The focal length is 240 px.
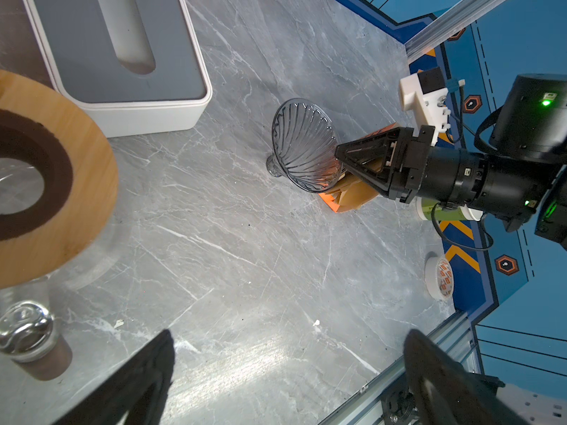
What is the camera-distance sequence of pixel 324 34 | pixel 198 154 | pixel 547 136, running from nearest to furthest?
pixel 547 136
pixel 198 154
pixel 324 34

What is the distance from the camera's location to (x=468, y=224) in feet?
2.08

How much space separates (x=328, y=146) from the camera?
0.32 meters

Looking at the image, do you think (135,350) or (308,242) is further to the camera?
(308,242)

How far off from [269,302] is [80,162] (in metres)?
0.25

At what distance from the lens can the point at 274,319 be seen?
320 millimetres

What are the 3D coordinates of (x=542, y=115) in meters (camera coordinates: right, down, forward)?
(0.214, -0.075, 0.189)

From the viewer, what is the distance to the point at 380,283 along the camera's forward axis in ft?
1.50

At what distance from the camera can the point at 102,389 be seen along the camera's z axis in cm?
6.9

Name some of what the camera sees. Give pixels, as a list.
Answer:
- dripper (303, 147)

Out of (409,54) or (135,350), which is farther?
(409,54)

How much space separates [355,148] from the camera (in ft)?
0.98

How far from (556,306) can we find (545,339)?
7.9 cm

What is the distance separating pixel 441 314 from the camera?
0.57 m

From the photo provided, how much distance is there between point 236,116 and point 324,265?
0.815 ft

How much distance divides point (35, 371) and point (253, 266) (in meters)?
0.20

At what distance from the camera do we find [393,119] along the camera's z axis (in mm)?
572

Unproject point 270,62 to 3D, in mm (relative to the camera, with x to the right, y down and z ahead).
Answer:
(-20, -224, 378)
